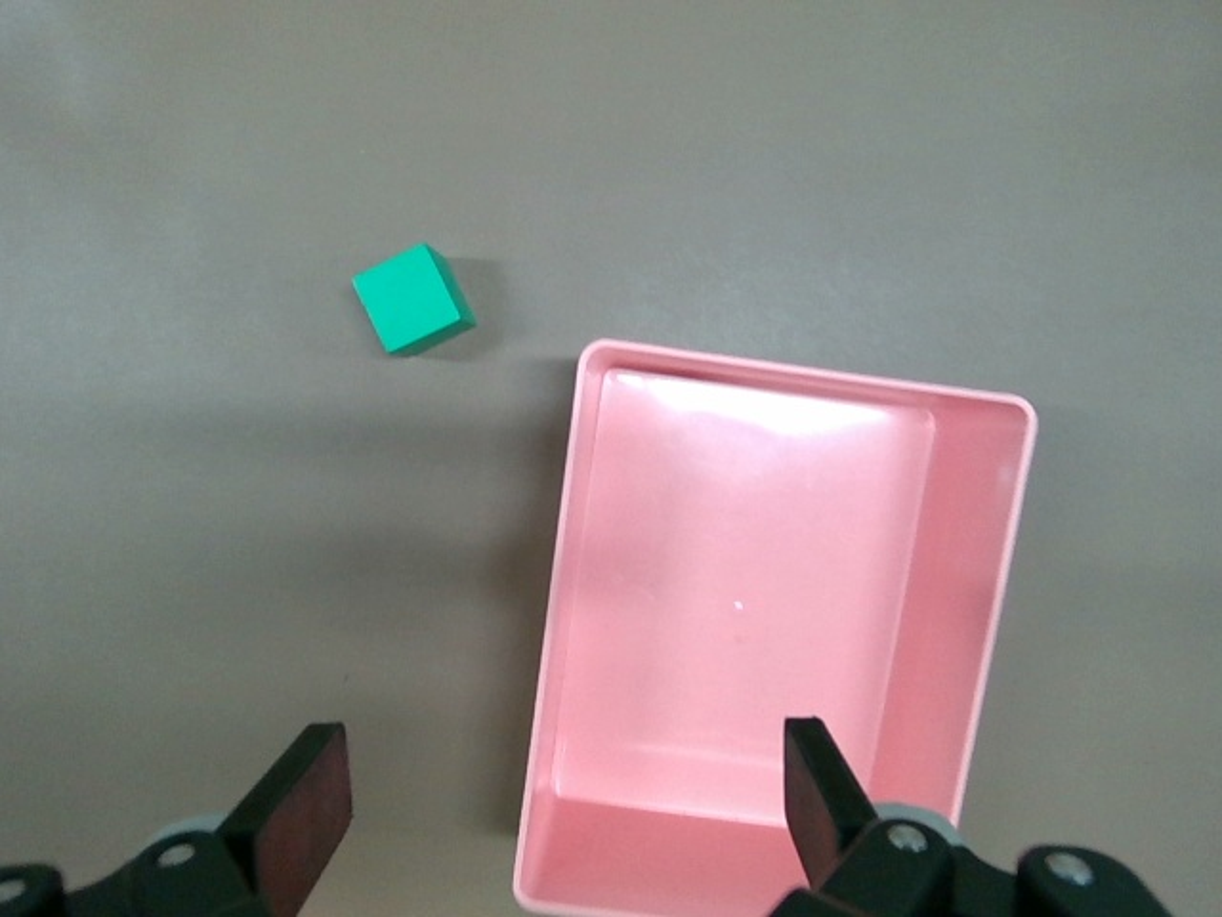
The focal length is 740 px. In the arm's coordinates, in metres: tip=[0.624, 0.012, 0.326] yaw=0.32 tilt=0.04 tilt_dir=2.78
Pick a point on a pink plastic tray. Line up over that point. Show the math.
Pink plastic tray: at (787, 535)
Spot straight below the gripper: (609, 507)
Offset right in the picture ≈ 0.119 m
Offset up in the picture ≈ -0.020 m
Picture right, in the arm's axes = (cos(yaw), sin(yaw)) = (cos(0.32), sin(0.32)) = (0.949, 0.315)
Picture up, in the arm's axes = (-sin(yaw), cos(yaw)) = (-0.315, 0.949)
Move = offset right · picture right + offset up · picture up = 0.119 · (0.949, 0.315) + (-0.020) · (-0.315, 0.949) = (0.119, 0.019) m
New position = tip + move = (0.624, 0.012) + (0.119, 0.019) = (0.743, 0.031) m
Length of the move = √(0.119² + 0.019²) = 0.121 m
Already lined up (within 0.02 m)? 0.121 ≥ 0.02, so no
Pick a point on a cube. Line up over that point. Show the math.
Cube: at (413, 300)
Spot straight below the gripper: (609, 507)
Offset right in the picture ≈ -0.110 m
Offset up in the picture ≈ 0.129 m
Picture right, in the arm's axes = (cos(yaw), sin(yaw)) = (cos(0.32), sin(0.32)) = (0.949, 0.315)
Picture up, in the arm's axes = (-sin(yaw), cos(yaw)) = (-0.315, 0.949)
Move = offset right · picture right + offset up · picture up = -0.110 · (0.949, 0.315) + 0.129 · (-0.315, 0.949) = (-0.145, 0.088) m
New position = tip + move = (0.624, 0.012) + (-0.145, 0.088) = (0.479, 0.100) m
Length of the move = √((-0.145)² + 0.088²) = 0.170 m
Already lined up (within 0.02 m)? 0.170 ≥ 0.02, so no
